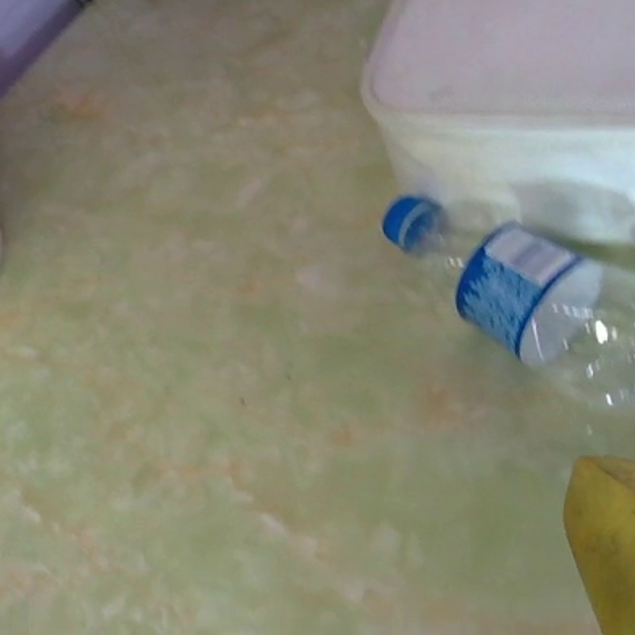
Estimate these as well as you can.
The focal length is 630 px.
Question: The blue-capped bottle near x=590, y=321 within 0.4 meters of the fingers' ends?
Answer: yes

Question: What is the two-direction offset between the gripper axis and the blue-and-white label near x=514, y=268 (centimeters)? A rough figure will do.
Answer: The gripper should go 11 centimeters right and 6 centimeters down.

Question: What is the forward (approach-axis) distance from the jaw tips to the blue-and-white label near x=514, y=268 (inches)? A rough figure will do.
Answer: Approx. 8 inches.

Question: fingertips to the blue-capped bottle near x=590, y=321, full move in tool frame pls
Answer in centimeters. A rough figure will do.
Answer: Using the gripper's own axes, the move from the fingertips to the blue-capped bottle near x=590, y=321 is 16 centimeters right, 10 centimeters down and 21 centimeters forward.

